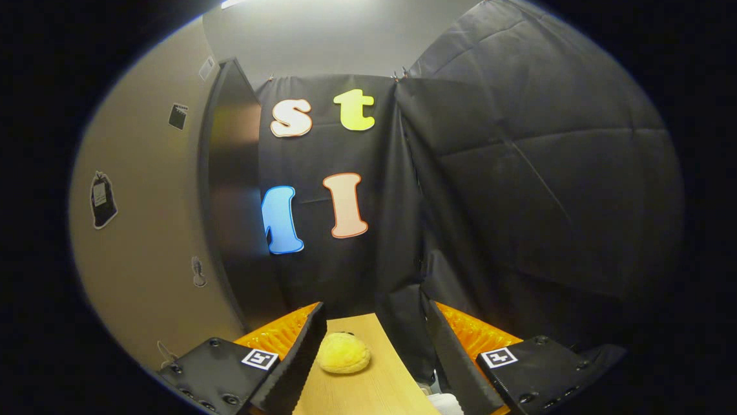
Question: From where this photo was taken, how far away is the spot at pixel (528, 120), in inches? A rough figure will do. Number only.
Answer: 11

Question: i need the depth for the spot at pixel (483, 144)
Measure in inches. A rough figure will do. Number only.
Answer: 17

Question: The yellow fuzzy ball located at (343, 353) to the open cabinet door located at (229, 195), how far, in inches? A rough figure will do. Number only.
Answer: 21

